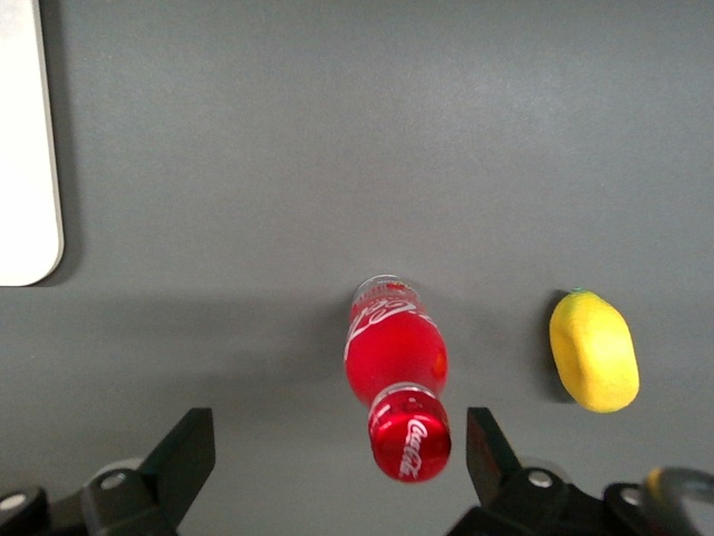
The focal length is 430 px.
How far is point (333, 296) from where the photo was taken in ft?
1.052

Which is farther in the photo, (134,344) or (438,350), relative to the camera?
(134,344)

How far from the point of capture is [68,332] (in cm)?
32.2

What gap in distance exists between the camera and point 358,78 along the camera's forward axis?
297 mm

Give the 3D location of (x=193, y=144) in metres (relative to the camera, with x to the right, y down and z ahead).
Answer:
(-0.119, -0.087, 0.302)

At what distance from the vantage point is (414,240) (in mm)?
315

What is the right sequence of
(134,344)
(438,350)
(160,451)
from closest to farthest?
(160,451), (438,350), (134,344)

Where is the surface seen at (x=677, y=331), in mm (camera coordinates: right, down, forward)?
(244, 48, 329)

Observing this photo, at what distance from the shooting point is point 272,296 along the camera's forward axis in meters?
0.320

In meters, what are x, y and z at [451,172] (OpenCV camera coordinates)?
(0.064, -0.069, 0.308)

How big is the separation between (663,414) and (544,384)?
10.1 centimetres

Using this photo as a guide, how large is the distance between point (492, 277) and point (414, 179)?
9.3 centimetres

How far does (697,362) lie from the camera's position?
13.12 inches

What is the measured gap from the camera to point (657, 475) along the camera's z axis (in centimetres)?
9.8

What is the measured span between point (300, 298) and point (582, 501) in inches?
9.72

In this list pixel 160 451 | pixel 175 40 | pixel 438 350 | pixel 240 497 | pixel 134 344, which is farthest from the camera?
pixel 240 497

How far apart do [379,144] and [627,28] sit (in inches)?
7.41

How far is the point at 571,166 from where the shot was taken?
1.012ft

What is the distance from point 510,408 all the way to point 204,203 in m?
0.279

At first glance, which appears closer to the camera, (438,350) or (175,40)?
(438,350)

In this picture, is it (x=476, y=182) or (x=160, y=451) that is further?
(x=476, y=182)

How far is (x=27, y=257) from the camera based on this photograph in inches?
12.14

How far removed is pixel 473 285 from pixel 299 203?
0.141 m
